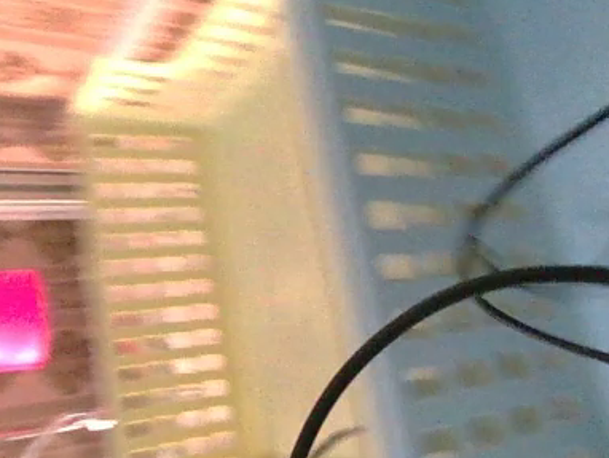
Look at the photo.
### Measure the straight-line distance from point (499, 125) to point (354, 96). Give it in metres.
0.056 metres

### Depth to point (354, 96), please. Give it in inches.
6.8 inches

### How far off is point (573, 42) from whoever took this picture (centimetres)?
19.5 centimetres

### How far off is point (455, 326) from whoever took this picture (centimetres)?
16.6 centimetres

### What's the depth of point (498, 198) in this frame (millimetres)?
191 millimetres

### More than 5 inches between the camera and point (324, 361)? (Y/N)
Y

